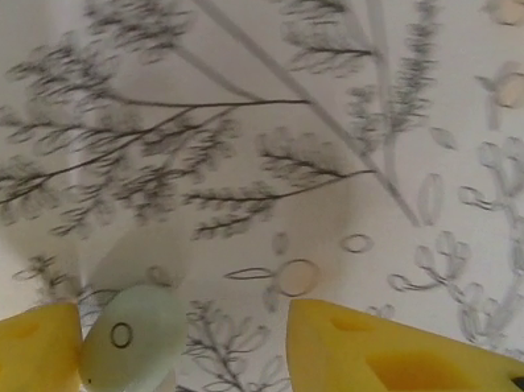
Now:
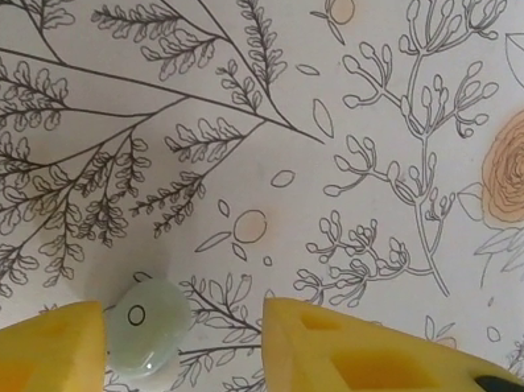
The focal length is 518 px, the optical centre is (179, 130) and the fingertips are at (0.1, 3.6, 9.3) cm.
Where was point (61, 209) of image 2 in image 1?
[113, 156]
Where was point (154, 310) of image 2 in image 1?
[148, 321]
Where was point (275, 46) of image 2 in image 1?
[421, 94]
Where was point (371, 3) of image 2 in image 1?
out of view
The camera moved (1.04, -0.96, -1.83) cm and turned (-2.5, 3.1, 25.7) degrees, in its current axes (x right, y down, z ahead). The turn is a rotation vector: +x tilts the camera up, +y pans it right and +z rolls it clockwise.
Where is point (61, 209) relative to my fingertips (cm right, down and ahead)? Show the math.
In image 1: (113, 156)
Lens distortion: small
Without the rotation = (113, 156) rotated by (2.5, -3.1, -25.7) degrees = (98, 167)
Disparity in y = 167 - 209 = -42 px
Pixels from centre = 167 - 130 = 37 px
Depth = (focal length × move down - pixels from centre × move ahead) / disparity = (518 × (-0.96) - 37 × (-1.83)) / (-42) = (-497.28 - (-67.71)) / (-42) = -429.57 / (-42) = 10.2 cm
Right of the camera = (x - centre x) × depth / focal length = (61 - 179) × 10.2 / 518 = -2.3 cm
Down from the camera = (y - centre y) × depth / focal length = (209 - 130) × 10.2 / 518 = 1.6 cm
From the fingertips = (right, down, depth) - fingertips = (-2.3, 1.6, 10.2) - (0.1, 3.6, 9.3) = (-2.4, -2.0, 0.9) cm
Between the fingers? no
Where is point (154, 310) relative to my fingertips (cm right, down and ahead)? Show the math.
In image 1: (148, 321)
Lens distortion: small
Without the rotation = (148, 321) rotated by (2.5, -3.1, -25.7) degrees = (201, 297)
Disparity in x = 201 - 154 = 47 px
Pixels from centre = 201 - 179 = 22 px
Depth = (focal length × move right - pixels from centre × move ahead) / disparity = (518 × 1.04 - 22 × (-1.83)) / 47 = (538.72 - (-40.26)) / 47 = 578.98 / 47 = 12.3 cm
Right of the camera = (x - centre x) × depth / focal length = (154 - 179) × 12.3 / 518 = -0.6 cm
Down from the camera = (y - centre y) × depth / focal length = (310 - 130) × 12.3 / 518 = 4.3 cm
From the fingertips = (right, down, depth) - fingertips = (-0.6, 4.3, 12.3) - (0.1, 3.6, 9.3) = (-0.7, 0.7, 3.0) cm
Between the fingers? no
